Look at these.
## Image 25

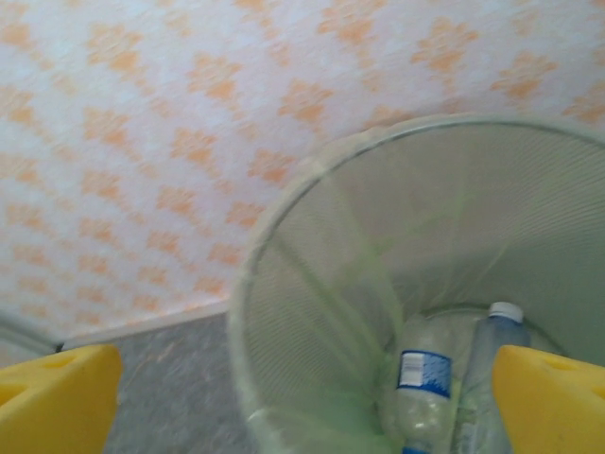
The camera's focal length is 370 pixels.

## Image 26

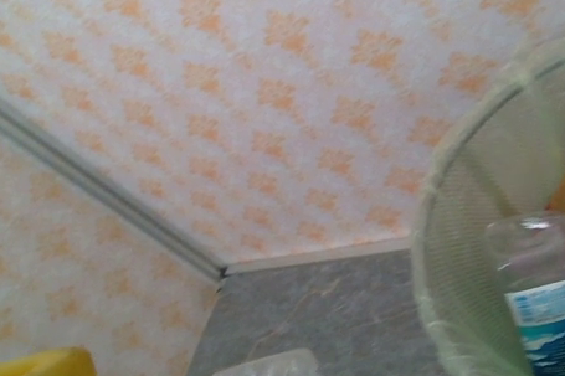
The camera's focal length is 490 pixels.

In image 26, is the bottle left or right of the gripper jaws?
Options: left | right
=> right
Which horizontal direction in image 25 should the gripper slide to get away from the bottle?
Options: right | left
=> left
